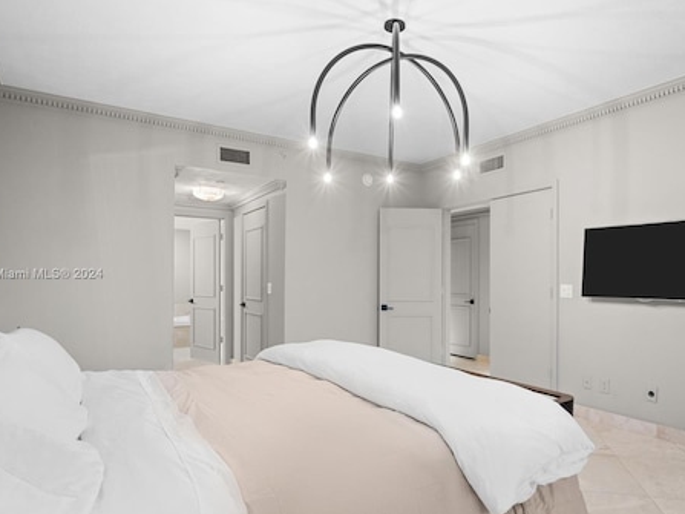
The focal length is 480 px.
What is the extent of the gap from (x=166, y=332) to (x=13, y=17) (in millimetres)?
2549

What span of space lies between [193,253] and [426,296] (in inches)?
153

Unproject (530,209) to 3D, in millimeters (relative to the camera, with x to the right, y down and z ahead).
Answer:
(1808, -452, 4422)

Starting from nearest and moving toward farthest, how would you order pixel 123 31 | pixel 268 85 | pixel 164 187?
pixel 123 31 < pixel 268 85 < pixel 164 187

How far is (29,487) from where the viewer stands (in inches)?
44.4

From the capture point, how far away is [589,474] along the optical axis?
8.98ft

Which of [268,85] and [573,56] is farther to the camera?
[268,85]

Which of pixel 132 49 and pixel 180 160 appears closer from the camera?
pixel 132 49

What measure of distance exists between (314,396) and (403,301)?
11.5ft

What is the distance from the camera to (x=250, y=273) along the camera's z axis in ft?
20.9

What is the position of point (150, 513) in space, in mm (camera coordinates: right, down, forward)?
(-431, 585, 1127)

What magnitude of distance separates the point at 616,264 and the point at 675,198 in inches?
24.9

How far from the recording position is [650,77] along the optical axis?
3.26 metres

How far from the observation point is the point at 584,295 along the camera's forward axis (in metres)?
3.82

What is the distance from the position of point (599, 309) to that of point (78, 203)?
14.5ft

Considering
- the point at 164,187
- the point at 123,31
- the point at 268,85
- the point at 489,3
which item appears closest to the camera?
the point at 489,3

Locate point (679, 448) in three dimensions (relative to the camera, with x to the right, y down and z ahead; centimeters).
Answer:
(238, 136, 309)

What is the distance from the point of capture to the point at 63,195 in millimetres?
4211

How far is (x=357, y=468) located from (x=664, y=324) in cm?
303

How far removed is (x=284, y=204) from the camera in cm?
520

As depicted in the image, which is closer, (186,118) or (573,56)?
(573,56)

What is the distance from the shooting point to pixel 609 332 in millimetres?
3680

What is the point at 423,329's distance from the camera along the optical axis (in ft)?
18.0
